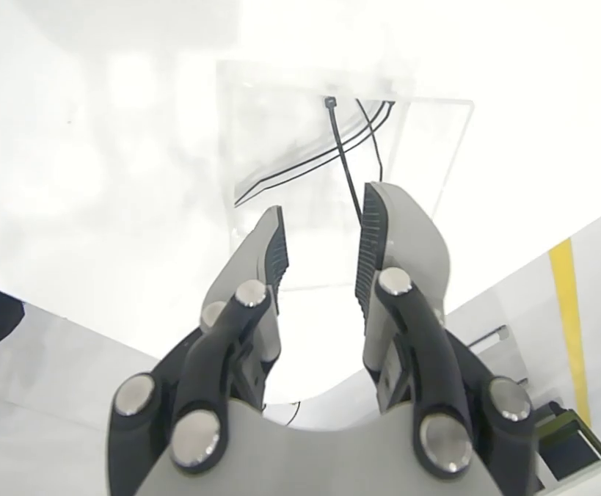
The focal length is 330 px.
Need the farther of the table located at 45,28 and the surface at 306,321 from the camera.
surface at 306,321
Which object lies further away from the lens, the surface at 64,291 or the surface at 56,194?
surface at 64,291
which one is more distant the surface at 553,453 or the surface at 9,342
surface at 553,453
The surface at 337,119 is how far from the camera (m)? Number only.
0.152
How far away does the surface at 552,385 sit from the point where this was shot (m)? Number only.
2.219
